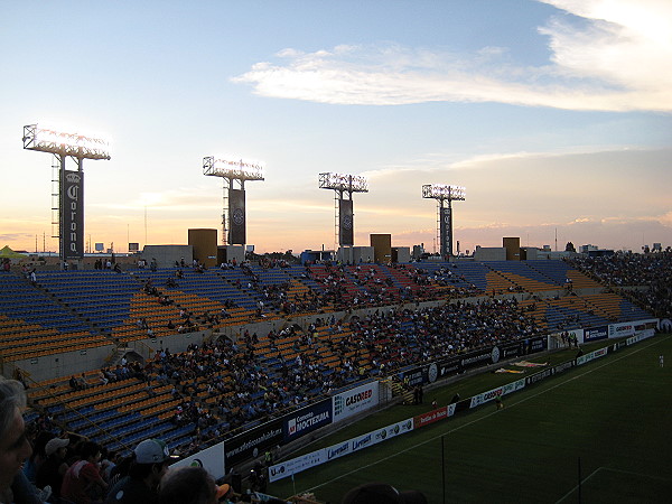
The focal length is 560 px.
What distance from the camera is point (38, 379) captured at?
83.1 ft

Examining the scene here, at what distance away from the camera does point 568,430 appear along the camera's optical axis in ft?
97.0

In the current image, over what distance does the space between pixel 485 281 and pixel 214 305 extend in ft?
124

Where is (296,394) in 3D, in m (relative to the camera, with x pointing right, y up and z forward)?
(-2.32, -8.32, 32.75)

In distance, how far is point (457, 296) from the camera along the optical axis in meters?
59.3

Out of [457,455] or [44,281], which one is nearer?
[457,455]

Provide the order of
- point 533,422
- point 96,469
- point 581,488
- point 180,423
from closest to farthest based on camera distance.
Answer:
point 96,469
point 581,488
point 180,423
point 533,422

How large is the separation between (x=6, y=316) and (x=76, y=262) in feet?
40.5

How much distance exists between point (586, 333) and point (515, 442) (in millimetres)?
33634

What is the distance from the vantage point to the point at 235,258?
50.4m

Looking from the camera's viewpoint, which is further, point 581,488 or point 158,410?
point 158,410

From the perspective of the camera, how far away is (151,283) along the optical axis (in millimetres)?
38625

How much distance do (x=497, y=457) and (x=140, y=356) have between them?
19249 millimetres

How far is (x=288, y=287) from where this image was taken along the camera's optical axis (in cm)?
4784

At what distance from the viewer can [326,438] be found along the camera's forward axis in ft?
97.1

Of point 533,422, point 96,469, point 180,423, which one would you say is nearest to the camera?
point 96,469

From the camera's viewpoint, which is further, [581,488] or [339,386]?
[339,386]

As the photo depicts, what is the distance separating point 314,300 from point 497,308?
2246cm

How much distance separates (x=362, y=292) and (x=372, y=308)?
3.01m

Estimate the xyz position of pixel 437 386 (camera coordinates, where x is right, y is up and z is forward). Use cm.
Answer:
(729, -971, 4041)

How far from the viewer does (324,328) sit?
43.2 m

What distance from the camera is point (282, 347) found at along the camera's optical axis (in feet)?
126

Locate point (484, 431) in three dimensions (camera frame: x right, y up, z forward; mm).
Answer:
(7861, -9523, 29766)
